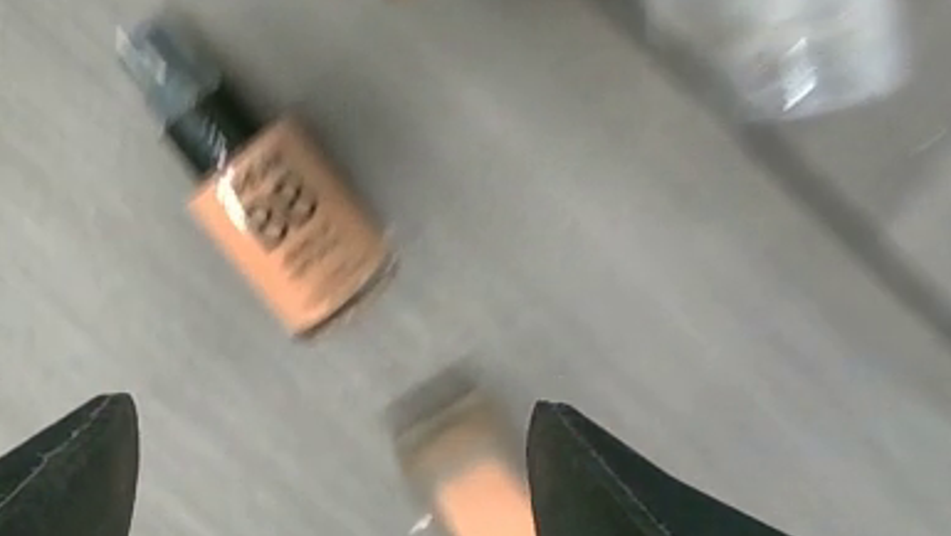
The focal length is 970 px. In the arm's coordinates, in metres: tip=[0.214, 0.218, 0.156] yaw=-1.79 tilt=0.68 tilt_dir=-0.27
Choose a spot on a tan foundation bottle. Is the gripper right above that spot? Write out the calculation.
Tan foundation bottle: at (275, 206)
Going straight down, the gripper lands at: (320, 287)
Gap right in the picture ≈ -0.011 m
Gap up in the picture ≈ 0.021 m
Picture right, in the arm's axes = (cos(yaw), sin(yaw)) = (cos(-1.79), sin(-1.79)) = (-0.217, -0.976)
Picture up, in the arm's axes = (-sin(yaw), cos(yaw)) = (0.976, -0.217)
Move = gap right * picture right + gap up * picture up = -0.011 * (-0.217, -0.976) + 0.021 * (0.976, -0.217) = (0.023, 0.006) m
Goal = tip + move = (0.214, 0.218) + (0.023, 0.006) = (0.237, 0.224) m
Length of the move = sqrt(0.023^2 + 0.006^2) = 0.024 m
Lined up (within 0.02 m)? 0.024 >= 0.02, so no
